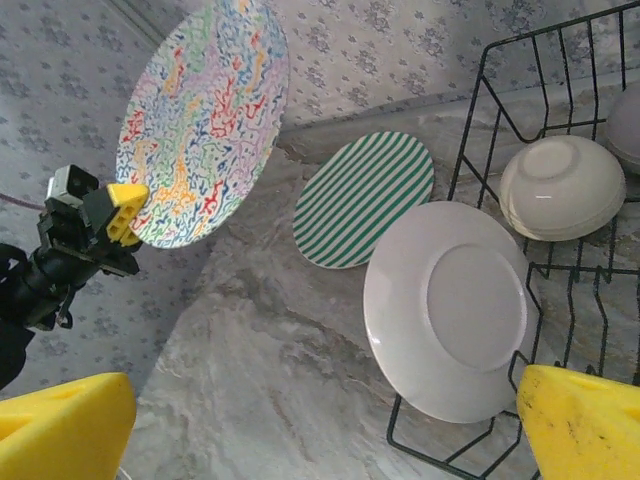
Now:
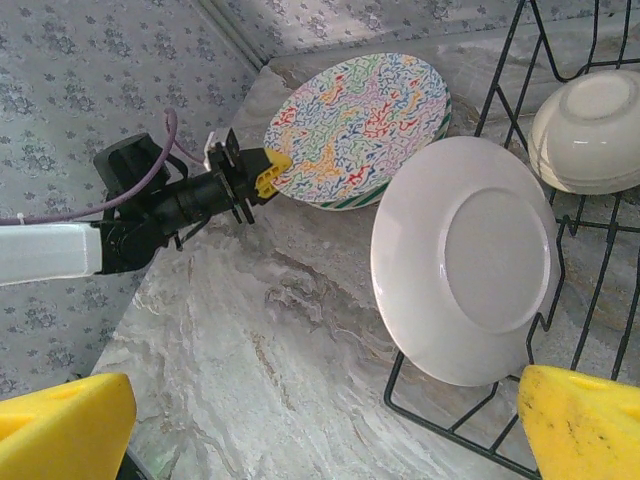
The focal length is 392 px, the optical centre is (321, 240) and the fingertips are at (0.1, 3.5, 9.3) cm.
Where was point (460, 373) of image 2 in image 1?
[456, 411]
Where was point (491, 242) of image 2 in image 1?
[469, 290]
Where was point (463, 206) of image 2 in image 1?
[441, 260]
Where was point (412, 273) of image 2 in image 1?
[401, 322]
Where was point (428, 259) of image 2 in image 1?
[413, 308]
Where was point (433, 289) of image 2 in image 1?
[421, 335]
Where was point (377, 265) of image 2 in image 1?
[370, 317]
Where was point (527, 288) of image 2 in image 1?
[507, 329]
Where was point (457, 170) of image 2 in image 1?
[434, 230]
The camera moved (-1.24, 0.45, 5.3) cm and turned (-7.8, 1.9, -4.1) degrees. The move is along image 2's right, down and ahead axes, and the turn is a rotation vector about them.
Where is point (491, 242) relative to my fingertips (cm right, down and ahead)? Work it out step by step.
In image 1: (469, 290)
Lens distortion: small
With the camera's turn undone = (469, 290) rotated by (7.8, -1.9, 4.1) degrees = (451, 246)
Shift in x = 451 - 491 = -40 px
Pixels from centre = 451 - 321 = 130 px
Depth = (focal length * move right - pixels from centre * move ahead) / shift = (392 * (-1.24) - 130 * 5.3) / (-40) = (-486.08 - 689) / (-40) = -1175.08 / (-40) = 29.4 cm
Right of the camera = (x - centre x) * depth / focal length = (491 - 321) * 29.4 / 392 = 12.8 cm
Down from the camera = (y - centre y) * depth / focal length = (242 - 240) * 29.4 / 392 = 0.1 cm
From the fingertips = (right, down, depth) - fingertips = (12.8, 0.1, 29.4) - (0.1, 3.5, 9.3) = (12.7, -3.4, 20.1) cm
Between the fingers? no
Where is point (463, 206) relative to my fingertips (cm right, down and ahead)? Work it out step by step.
In image 1: (441, 260)
Lens distortion: small
With the camera's turn undone = (441, 260) rotated by (7.8, -1.9, 4.1) degrees = (427, 215)
Shift in x = 427 - 463 = -36 px
Pixels from centre = 427 - 321 = 106 px
Depth = (focal length * move right - pixels from centre * move ahead) / shift = (392 * (-1.24) - 106 * 5.3) / (-36) = (-486.08 - 561.8) / (-36) = -1047.88 / (-36) = 29.1 cm
Right of the camera = (x - centre x) * depth / focal length = (463 - 321) * 29.1 / 392 = 10.5 cm
Down from the camera = (y - centre y) * depth / focal length = (206 - 240) * 29.1 / 392 = -2.5 cm
From the fingertips = (right, down, depth) - fingertips = (10.5, -2.5, 29.1) - (0.1, 3.5, 9.3) = (10.4, -6.0, 19.8) cm
Between the fingers? no
